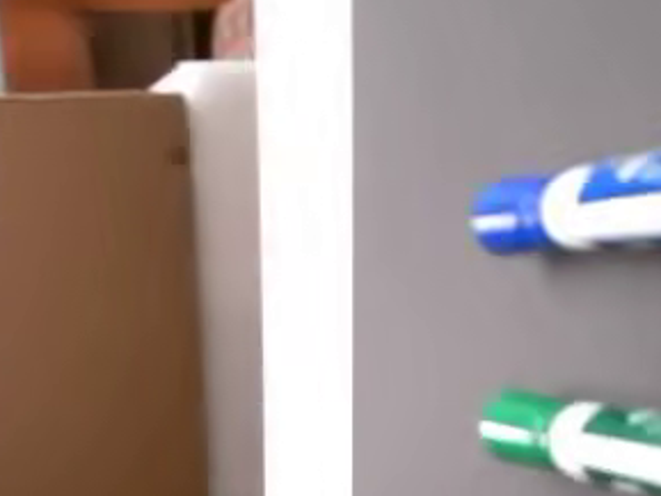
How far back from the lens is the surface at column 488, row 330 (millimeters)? Its depth is about 209 millimeters.
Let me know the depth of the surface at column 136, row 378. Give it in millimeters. Around 504 millimeters.
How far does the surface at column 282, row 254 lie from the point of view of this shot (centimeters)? I'd estimate 35.9 centimeters.
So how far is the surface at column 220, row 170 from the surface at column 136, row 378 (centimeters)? About 14.6 centimeters apart.
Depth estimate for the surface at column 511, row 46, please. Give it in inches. That's 8.0 inches.
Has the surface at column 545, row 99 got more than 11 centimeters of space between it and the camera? yes
